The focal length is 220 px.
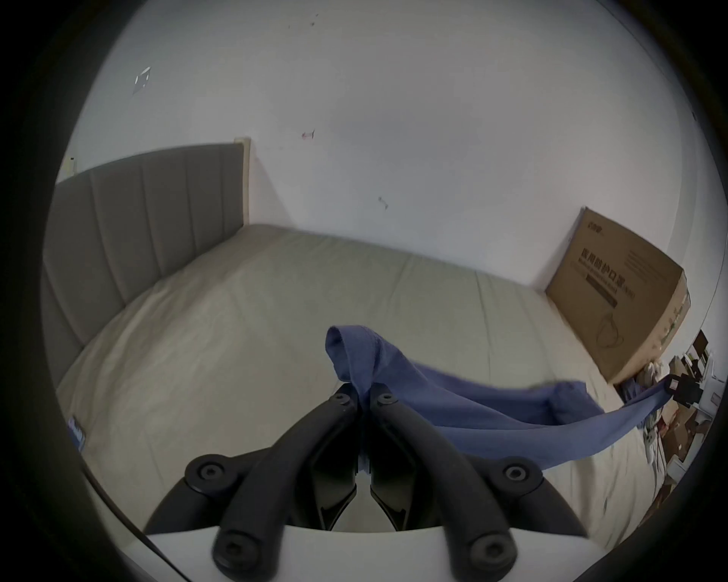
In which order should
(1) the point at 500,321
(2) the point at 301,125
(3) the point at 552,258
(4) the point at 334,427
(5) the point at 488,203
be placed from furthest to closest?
(3) the point at 552,258 > (5) the point at 488,203 > (2) the point at 301,125 > (1) the point at 500,321 > (4) the point at 334,427

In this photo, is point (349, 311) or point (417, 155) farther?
point (417, 155)

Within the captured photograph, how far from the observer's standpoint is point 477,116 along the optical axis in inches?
21.09

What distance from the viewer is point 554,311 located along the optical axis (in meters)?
0.699

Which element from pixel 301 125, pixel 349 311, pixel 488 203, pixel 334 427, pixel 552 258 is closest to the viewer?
pixel 334 427

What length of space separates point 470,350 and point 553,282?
0.835 m

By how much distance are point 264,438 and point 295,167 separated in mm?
867

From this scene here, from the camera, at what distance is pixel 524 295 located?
2.465 feet

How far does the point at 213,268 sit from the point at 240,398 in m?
0.419

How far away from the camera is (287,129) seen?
2.117 ft

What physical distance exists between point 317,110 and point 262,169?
332mm

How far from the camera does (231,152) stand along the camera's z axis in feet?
1.918

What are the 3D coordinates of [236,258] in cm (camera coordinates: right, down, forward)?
(-39.2, -10.0, 57.7)

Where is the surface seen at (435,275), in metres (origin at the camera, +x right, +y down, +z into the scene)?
(0.244, -0.057, 0.712)

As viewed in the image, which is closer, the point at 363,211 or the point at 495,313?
the point at 495,313

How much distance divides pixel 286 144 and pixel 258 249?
1.445 ft

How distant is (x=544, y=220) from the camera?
0.693 m

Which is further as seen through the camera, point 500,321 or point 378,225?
point 378,225

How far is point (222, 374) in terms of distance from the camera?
28.1 centimetres

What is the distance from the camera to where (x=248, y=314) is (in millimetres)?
405

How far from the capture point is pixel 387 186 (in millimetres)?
744

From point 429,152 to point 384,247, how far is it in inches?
16.13

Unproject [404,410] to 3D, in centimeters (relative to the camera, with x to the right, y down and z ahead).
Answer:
(1.6, 4.8, 7.7)
